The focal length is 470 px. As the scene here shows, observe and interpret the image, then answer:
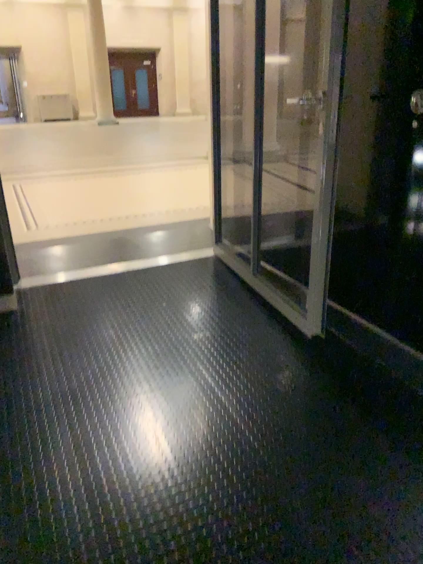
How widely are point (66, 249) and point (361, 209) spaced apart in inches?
88.2

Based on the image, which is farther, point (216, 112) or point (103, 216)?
point (103, 216)

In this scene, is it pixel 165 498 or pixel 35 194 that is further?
pixel 35 194

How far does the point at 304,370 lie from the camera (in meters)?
2.11

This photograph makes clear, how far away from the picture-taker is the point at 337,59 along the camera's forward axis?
1.79m

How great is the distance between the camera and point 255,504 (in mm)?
1469

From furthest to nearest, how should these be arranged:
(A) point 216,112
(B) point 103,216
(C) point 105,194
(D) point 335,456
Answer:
(C) point 105,194
(B) point 103,216
(A) point 216,112
(D) point 335,456

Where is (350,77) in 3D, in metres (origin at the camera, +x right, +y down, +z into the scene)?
(0.57, -0.82, 1.93)

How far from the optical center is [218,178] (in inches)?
125

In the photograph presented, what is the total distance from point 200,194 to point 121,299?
216cm

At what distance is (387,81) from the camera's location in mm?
1812

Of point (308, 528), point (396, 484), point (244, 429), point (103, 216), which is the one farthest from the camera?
point (103, 216)

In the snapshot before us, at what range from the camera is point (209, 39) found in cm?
299

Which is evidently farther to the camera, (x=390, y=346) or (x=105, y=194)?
(x=105, y=194)

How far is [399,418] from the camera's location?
1800 mm

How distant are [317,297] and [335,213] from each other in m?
0.41

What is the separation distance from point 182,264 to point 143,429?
1.67 metres

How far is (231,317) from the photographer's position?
2.55 metres

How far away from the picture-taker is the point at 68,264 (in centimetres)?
328

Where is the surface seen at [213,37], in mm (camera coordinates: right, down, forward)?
(20, -1514, 2977)

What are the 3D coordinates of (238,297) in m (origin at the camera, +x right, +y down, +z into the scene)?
(0.16, 0.13, 2.75)

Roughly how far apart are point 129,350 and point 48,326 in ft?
1.70

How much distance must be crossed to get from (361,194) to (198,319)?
1053 mm
